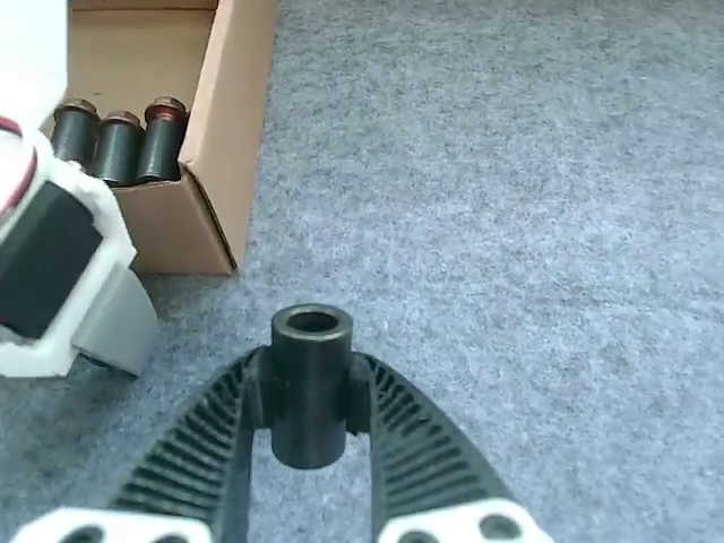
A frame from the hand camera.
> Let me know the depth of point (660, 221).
0.22 m
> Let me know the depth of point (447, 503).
0.08 m
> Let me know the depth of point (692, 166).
0.23 m
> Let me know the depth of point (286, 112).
0.25 m
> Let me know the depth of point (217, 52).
0.18 m
